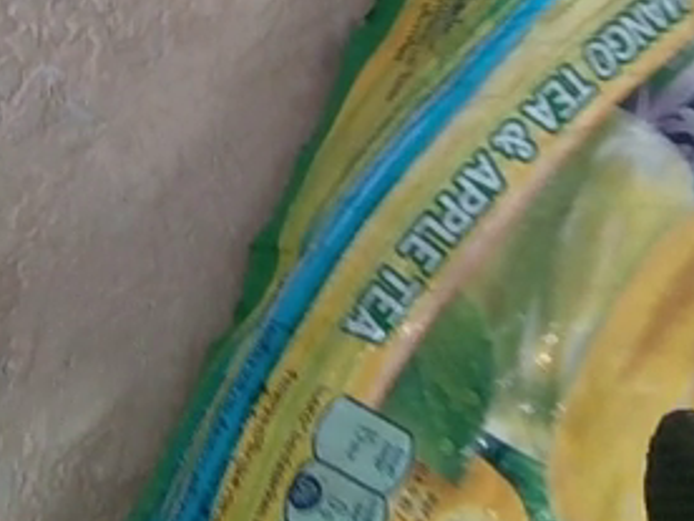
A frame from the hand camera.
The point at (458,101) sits 0.128 meters from the camera.
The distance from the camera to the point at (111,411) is 0.133 meters.
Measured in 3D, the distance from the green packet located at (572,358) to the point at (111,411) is 0.061 meters.
